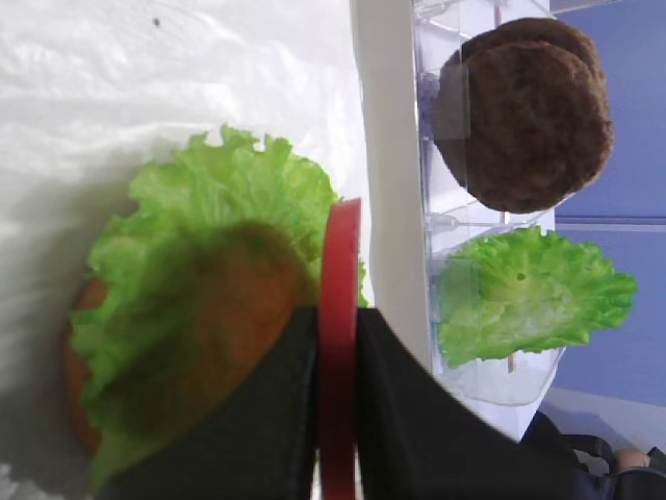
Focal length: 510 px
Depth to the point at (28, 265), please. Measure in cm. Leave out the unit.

11.9

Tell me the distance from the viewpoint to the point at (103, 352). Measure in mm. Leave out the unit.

111

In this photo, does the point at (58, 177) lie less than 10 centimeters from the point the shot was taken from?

No

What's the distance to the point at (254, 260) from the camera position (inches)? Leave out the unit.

6.0

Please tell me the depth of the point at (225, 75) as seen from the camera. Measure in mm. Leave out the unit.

167

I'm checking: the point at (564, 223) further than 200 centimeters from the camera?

No

